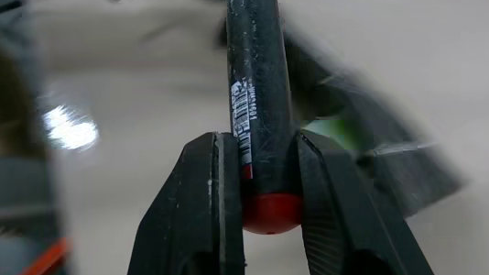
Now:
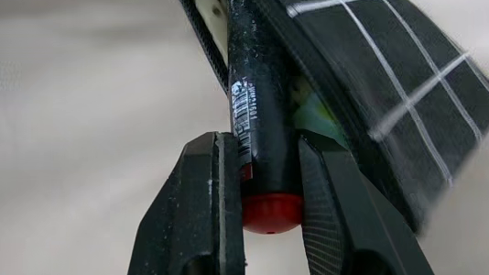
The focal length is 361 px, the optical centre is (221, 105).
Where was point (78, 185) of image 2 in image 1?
hidden
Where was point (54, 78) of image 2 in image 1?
[142, 114]
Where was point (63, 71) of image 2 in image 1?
[149, 110]
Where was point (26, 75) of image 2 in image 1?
[120, 110]
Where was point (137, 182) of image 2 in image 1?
hidden
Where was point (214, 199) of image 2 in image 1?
on the gripper
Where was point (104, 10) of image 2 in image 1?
[183, 70]
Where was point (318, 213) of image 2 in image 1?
on the gripper
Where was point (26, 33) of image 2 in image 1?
[122, 80]
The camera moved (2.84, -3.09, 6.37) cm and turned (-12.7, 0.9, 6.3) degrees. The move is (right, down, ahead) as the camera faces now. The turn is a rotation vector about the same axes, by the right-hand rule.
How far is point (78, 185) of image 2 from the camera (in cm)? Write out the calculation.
In image 1: hidden, so can't triangulate
Depth ~ 17.6 cm
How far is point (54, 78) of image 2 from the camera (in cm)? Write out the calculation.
In image 1: (142, 114)
Lens distortion: small
Corrected for the turn = (142, 114) rotated by (12.7, -0.9, -6.3) degrees = (132, 42)
Shift in x = 132 - 54 = 78 px
Pixels from centre = 132 - 221 = -89 px
Depth = (focal length * move right - pixels from centre * move ahead) / shift = (361 * 2.84 - (-89) * 6.37) / 78 = (1025.24 - (-566.93)) / 78 = 1592.17 / 78 = 20.4 cm
